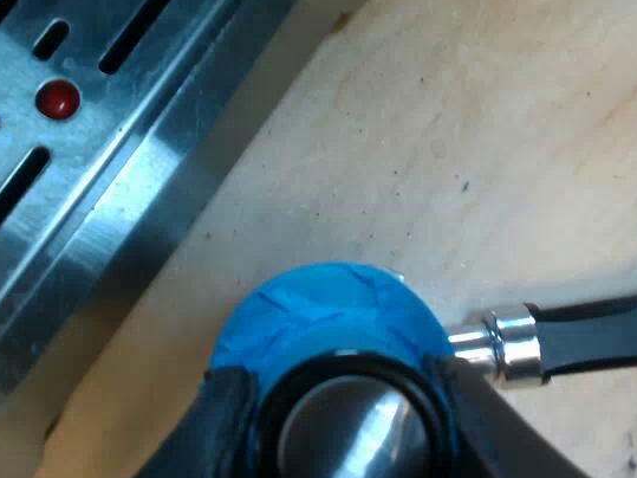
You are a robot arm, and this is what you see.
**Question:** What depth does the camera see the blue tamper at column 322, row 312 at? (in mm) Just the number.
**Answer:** 131

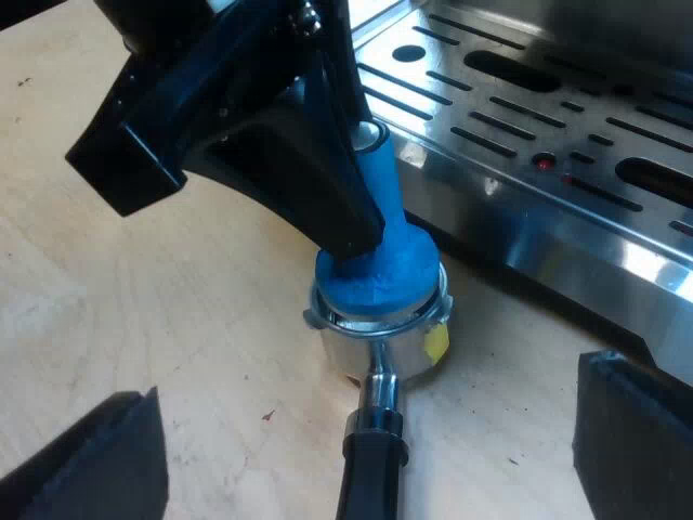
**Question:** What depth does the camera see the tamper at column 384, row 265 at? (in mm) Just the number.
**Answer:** 250

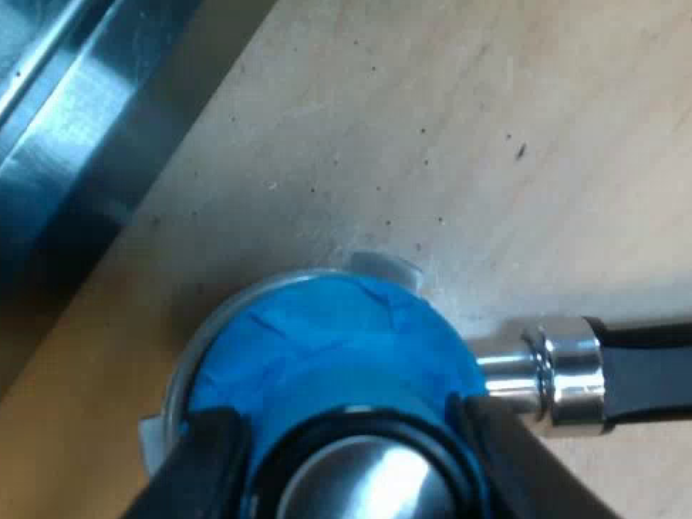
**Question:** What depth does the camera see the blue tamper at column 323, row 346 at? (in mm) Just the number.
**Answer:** 132

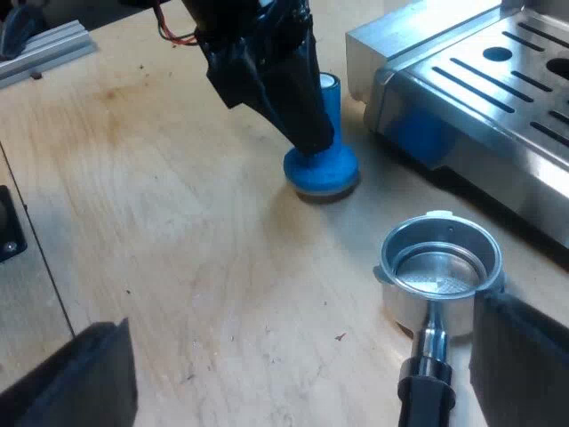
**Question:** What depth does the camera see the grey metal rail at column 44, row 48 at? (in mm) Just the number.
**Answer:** 538

